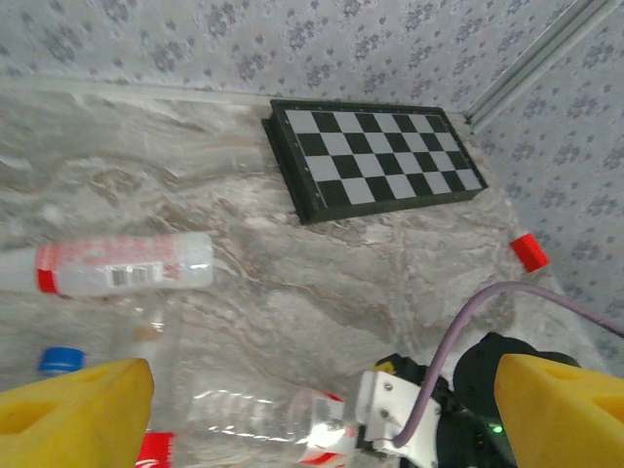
Input: What's the z-distance of the point at 359,81 from the camera?
Options: 66.0cm | 35.5cm
Output: 66.0cm
Input: Q: distance between the point at 22,136 and the point at 155,244?
Options: 6.1cm | 11.3cm | 3.3cm | 21.0cm
Output: 21.0cm
Input: How far away does the point at 100,151 sit from the point where this was shot?
Options: 109.9cm | 43.5cm | 69.2cm | 174.7cm
Output: 43.5cm
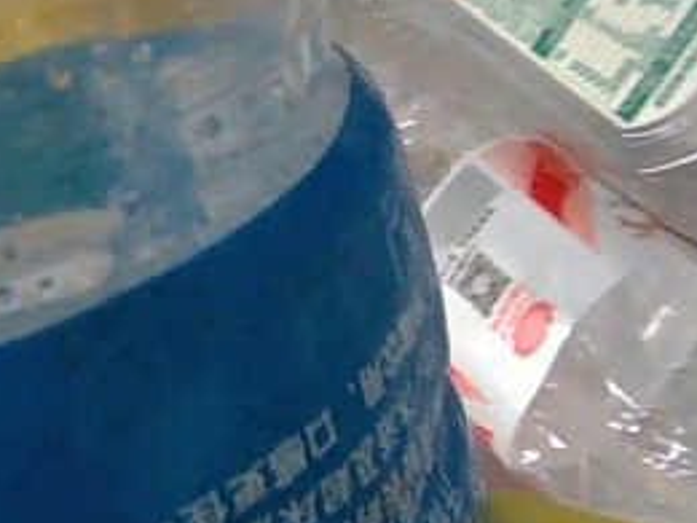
Input: What's the z-distance of the point at 692,518 from the camera?
Options: 85.1cm | 44.6cm | 23.3cm | 162.6cm
Output: 23.3cm
Input: Q: distance between the point at 548,296 and the point at 548,320?
Output: 0.5cm
Input: How far away does the point at 293,392 sit from the point where this was shot?
Options: 11.4cm | 6.2cm | 21.1cm | 3.3cm
Output: 6.2cm
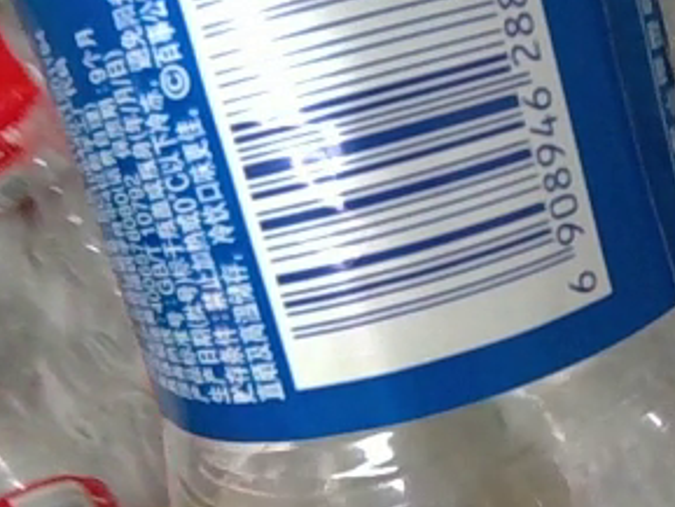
Input: What's the z-distance of the point at 192,314 from the camera?
Options: 6.8cm | 3.9cm | 20.6cm | 11.9cm
Output: 6.8cm
Input: Q: distance between the point at 206,150 and the point at 148,417?
Options: 27.8cm | 14.7cm | 7.8cm
Output: 27.8cm
Input: How far away does the point at 159,10 sit from the point where this was shot?
Options: 6.2cm | 10.8cm | 19.0cm
Output: 6.2cm
